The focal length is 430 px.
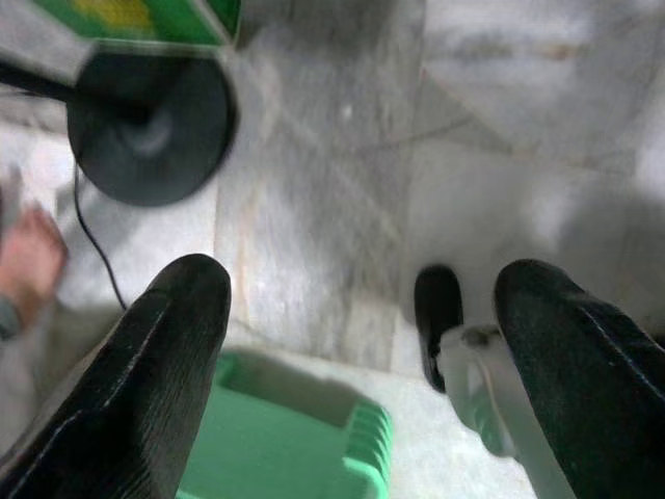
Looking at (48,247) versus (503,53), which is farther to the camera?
(48,247)

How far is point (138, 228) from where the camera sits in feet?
2.479

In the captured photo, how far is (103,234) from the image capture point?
0.772 m

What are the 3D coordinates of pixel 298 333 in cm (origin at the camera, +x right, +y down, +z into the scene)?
(-6.8, 14.5, 72.0)

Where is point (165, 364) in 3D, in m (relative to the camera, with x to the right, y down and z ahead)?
(-0.027, 0.018, 0.065)

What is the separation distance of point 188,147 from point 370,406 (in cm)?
53.0

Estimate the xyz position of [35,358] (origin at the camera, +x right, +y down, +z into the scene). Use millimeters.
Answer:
(-602, 218, 830)

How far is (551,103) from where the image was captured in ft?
2.065

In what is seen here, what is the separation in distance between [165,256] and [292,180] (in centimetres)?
27.1

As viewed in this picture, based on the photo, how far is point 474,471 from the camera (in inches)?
26.87

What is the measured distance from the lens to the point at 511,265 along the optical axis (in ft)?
0.338

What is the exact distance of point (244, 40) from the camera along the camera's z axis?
0.698m

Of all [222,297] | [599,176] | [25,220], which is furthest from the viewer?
[25,220]

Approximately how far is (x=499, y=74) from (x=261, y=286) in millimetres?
509

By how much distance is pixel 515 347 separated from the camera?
0.099 m

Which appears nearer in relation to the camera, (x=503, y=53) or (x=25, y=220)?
(x=503, y=53)

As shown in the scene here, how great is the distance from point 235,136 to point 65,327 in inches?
19.83

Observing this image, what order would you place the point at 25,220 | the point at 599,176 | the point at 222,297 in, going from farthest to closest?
the point at 25,220, the point at 599,176, the point at 222,297

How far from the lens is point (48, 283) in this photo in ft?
2.526

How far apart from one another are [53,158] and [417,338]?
736mm

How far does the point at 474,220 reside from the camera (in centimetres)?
65.9

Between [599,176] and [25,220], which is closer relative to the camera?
[599,176]

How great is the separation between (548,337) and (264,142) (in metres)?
0.673
